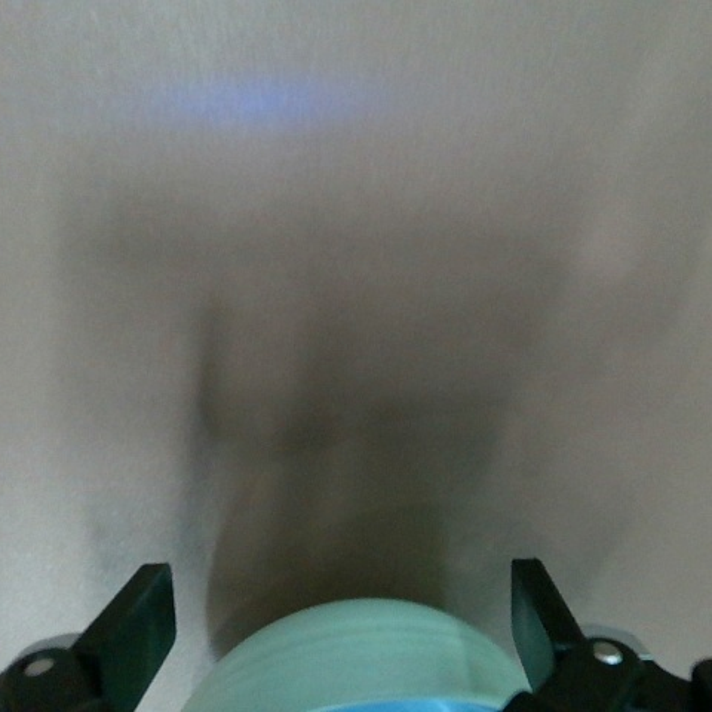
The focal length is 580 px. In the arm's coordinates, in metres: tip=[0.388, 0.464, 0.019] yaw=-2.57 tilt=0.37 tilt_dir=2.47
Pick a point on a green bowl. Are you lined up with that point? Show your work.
Green bowl: at (358, 645)
Spot straight below the gripper: (345, 567)
Gap right in the picture ≈ 0.001 m
Gap up in the picture ≈ -0.003 m
Picture right, in the arm's axes = (cos(yaw), sin(yaw)) = (cos(-2.57), sin(-2.57)) = (-0.841, -0.541)
Picture up, in the arm's axes = (-sin(yaw), cos(yaw)) = (0.541, -0.841)
Move = gap right × picture right + gap up × picture up = 0.001 × (-0.841, -0.541) + (-0.003) × (0.541, -0.841) = (-0.002, 0.002) m
Goal = tip + move = (0.388, 0.464) + (-0.002, 0.002) = (0.386, 0.466) m
Distance to move = √((-0.002)² + 0.002²) = 0.003 m
Lined up (within 0.02 m)? 0.003 < 0.02, so yes
